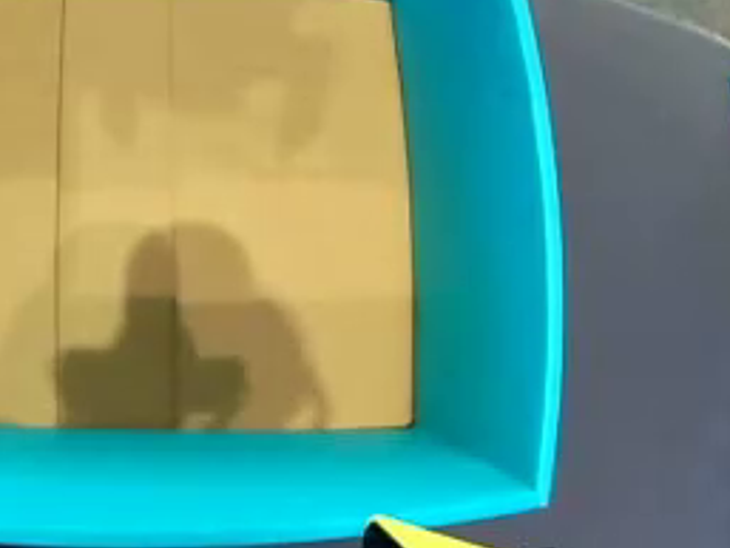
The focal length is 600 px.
distance camera the point at 254,117 34.2 centimetres
Distance of the point at 387,381 from the lens? 36.5 centimetres
Along the viewing direction, how far away is the empty box @ 126,486? 22.6 centimetres
camera distance: the point at 623,83 less than the point at 254,66? no
